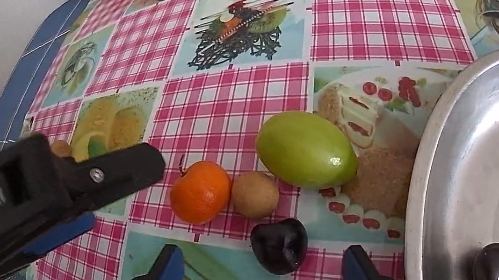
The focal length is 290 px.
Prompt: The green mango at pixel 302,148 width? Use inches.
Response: 1.5 in

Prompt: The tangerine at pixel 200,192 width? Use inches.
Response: 1.3 in

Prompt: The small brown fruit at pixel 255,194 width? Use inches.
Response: 1.0 in

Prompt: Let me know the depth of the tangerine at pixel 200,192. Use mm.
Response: 150 mm

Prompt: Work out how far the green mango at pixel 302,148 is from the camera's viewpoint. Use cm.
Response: 13.9 cm

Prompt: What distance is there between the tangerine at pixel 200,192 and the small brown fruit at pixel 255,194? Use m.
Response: 0.029 m

